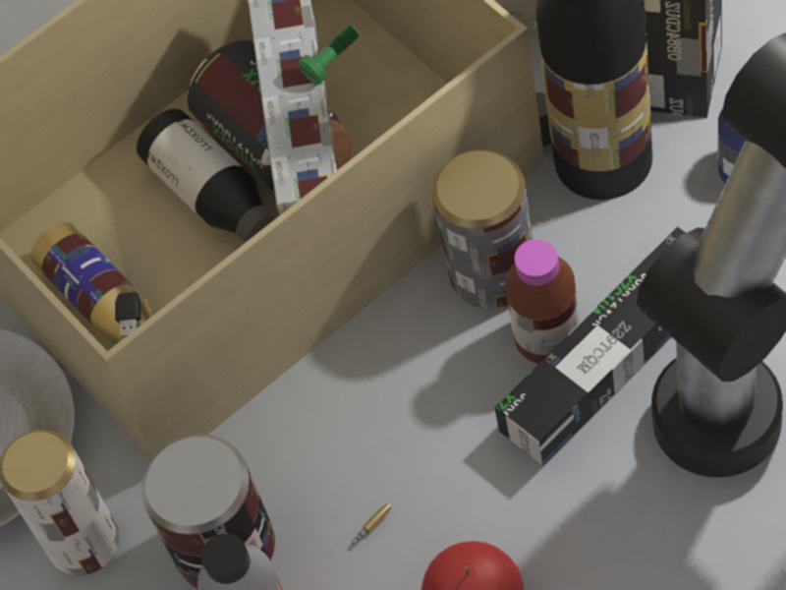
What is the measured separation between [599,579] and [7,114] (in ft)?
1.831

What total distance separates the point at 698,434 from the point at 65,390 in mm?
465

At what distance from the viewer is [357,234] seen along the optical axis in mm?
1604

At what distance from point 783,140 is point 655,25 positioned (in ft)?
1.076

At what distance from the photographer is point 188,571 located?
1.552 meters

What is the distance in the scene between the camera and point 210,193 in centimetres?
169.1

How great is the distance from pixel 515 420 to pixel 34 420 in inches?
14.31

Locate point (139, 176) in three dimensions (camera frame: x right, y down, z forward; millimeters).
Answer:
(-201, -94, 1765)

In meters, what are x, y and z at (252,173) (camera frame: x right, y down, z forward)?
(-0.111, -0.095, 1.752)

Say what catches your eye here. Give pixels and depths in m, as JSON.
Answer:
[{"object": "box", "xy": [292, 98], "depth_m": 1.643}, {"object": "can", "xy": [202, 500], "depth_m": 1.492}]

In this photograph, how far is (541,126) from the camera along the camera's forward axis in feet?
5.609

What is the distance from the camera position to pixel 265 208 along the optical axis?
5.557 ft

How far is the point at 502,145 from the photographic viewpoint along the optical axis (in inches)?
65.52

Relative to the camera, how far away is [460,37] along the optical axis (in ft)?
5.525

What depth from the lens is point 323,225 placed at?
1.565m

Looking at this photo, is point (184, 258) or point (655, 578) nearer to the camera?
point (655, 578)

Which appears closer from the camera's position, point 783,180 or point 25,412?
point 783,180

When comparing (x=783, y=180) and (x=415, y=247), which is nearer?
(x=783, y=180)
